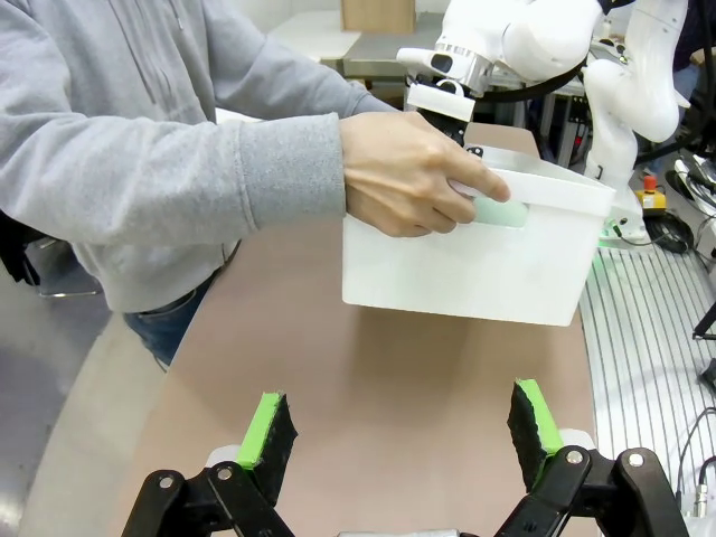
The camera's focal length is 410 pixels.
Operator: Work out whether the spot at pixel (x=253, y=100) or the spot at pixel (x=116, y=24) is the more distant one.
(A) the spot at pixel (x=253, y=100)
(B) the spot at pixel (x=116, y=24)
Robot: A
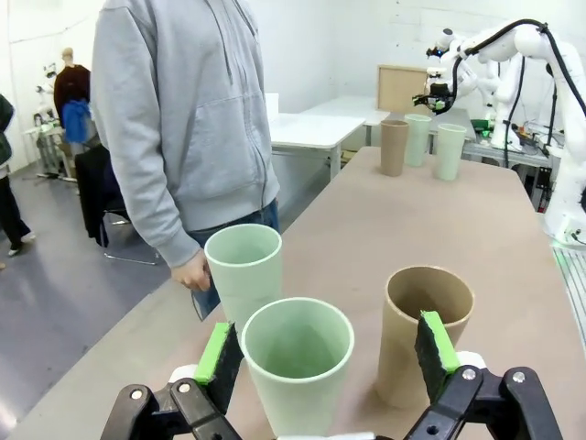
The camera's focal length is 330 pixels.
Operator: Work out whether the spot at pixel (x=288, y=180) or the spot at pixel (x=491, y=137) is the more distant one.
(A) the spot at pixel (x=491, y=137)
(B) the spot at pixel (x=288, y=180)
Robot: B
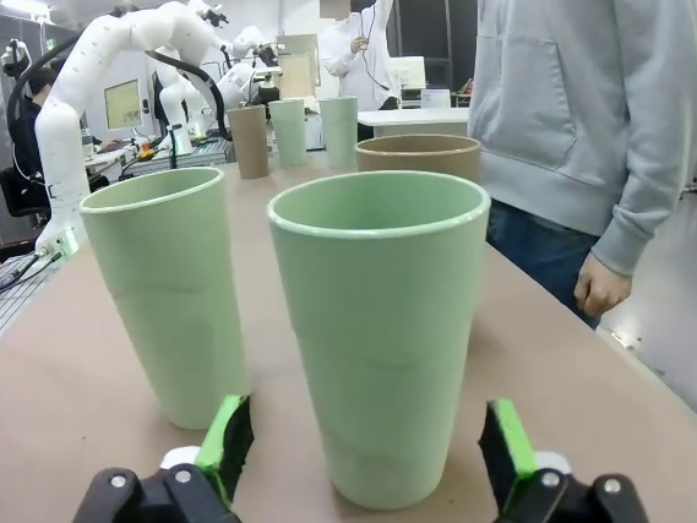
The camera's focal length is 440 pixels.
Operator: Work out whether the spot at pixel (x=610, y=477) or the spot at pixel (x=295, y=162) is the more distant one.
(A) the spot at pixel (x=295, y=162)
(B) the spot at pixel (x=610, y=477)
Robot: A
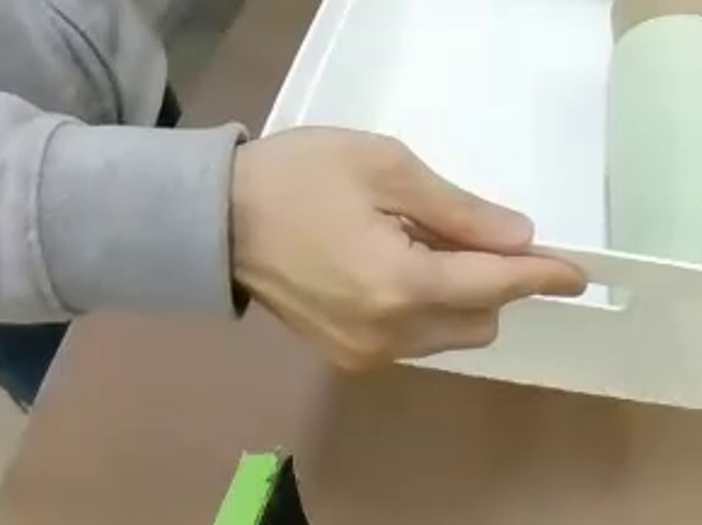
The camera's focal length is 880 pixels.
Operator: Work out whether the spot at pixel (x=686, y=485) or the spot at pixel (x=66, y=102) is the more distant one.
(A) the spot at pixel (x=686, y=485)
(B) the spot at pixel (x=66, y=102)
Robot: B
